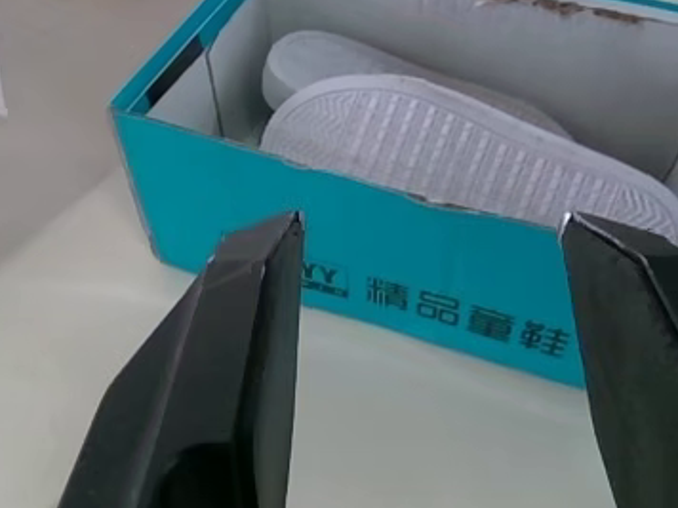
1. How far back is the spot at <477, 31> relative to the spot at <374, 255>, as seen by the camera (cm)? Use a full sentence.
Seen from the camera, the spot at <477, 31> lies further off than the spot at <374, 255> by about 5.3 cm.
2. How far back is the spot at <14, 246> relative to the spot at <311, 145>, as seen by the camera (cm)? Use a full sentence.
Seen from the camera, the spot at <14, 246> lies further off than the spot at <311, 145> by about 6.6 cm.
3. Checking: how far is the spot at <425, 392> from my camera right now (cm)? Use a full sentence.
The spot at <425, 392> is at a depth of 28.7 cm.
4. How far does the spot at <456, 195> lie from the point of view of this shot (cm)? Use a full sentence.
From the lens, the spot at <456, 195> is about 27.3 cm away.
